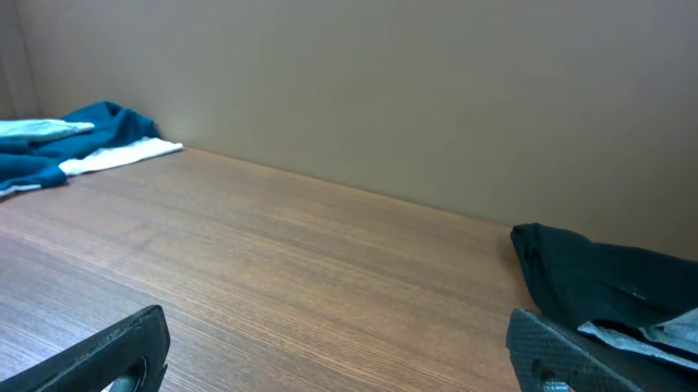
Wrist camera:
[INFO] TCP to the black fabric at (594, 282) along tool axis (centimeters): 24.8
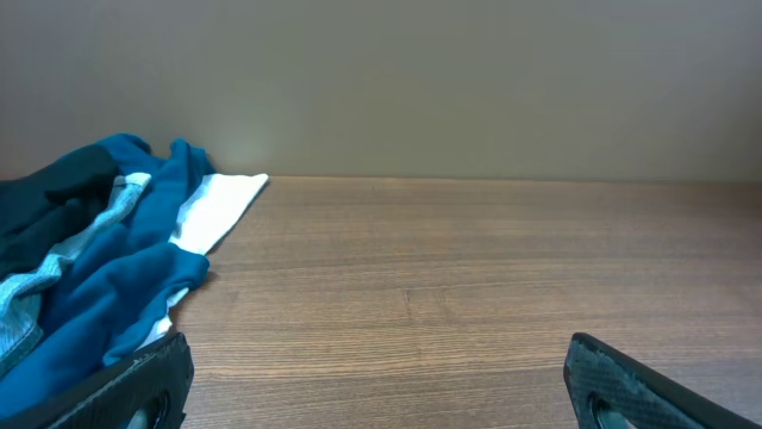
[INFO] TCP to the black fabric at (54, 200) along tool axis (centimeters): 22.9
